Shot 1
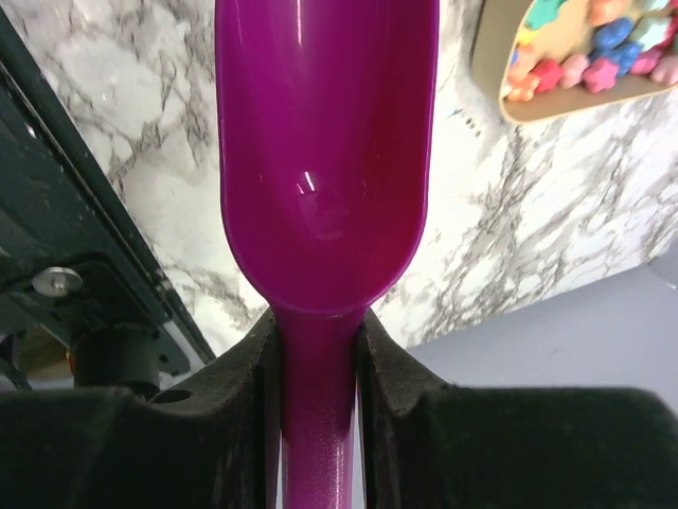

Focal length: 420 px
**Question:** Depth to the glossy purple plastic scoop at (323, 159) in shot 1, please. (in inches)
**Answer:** 5.0

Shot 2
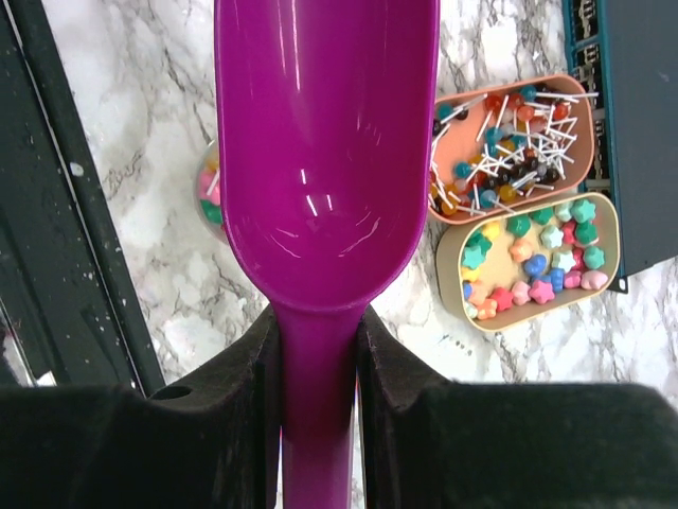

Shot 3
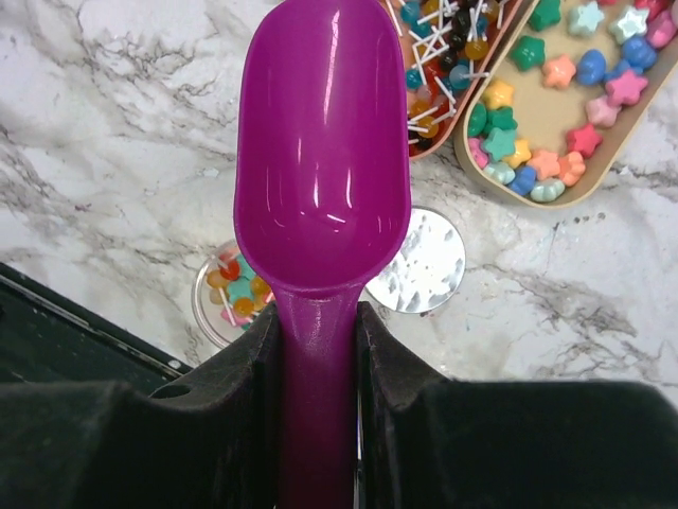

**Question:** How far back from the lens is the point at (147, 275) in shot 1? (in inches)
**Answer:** 13.2

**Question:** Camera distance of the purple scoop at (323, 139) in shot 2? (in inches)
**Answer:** 5.3

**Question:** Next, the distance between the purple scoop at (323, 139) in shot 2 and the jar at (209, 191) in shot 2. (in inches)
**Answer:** 6.7

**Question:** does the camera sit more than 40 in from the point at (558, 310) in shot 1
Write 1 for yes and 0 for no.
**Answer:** 0

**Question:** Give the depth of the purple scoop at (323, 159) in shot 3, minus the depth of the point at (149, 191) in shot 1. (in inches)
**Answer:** -4.8

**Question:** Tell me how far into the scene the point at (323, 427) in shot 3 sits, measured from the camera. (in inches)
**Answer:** 4.5

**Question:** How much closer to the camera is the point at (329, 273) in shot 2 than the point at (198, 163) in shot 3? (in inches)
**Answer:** 8.1

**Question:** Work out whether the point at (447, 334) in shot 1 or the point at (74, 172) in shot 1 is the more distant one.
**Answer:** point at (447, 334) in shot 1

